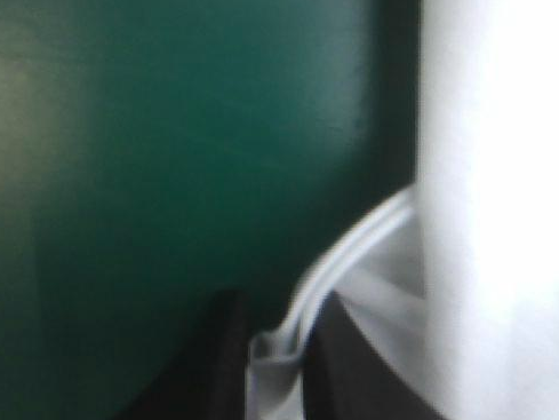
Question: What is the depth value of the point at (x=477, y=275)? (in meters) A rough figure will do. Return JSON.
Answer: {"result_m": 0.10}

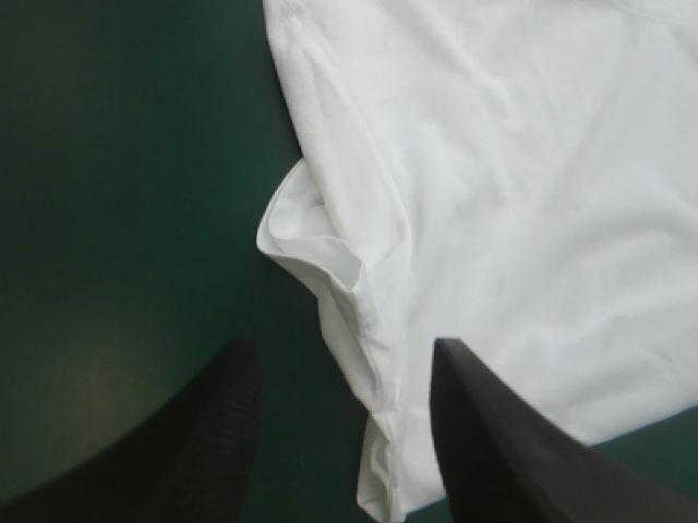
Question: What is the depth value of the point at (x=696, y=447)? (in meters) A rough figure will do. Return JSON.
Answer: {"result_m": 0.28}

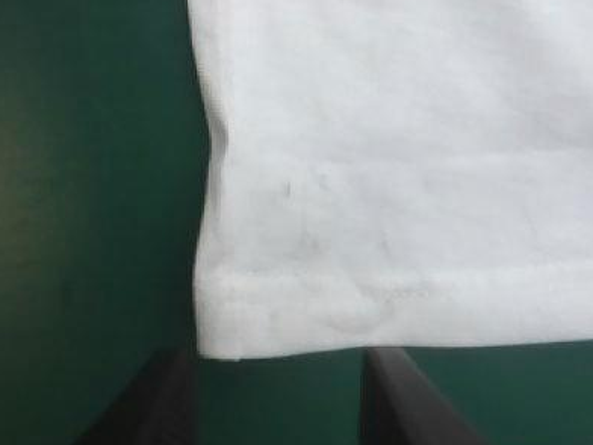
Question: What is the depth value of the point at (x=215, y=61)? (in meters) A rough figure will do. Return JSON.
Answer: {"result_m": 0.19}

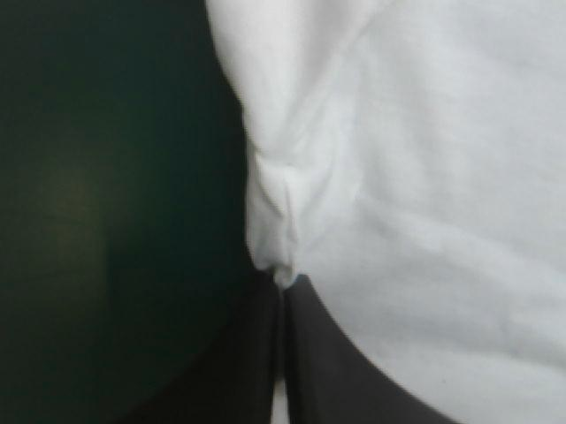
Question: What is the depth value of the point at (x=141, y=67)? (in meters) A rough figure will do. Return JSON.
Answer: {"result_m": 0.10}

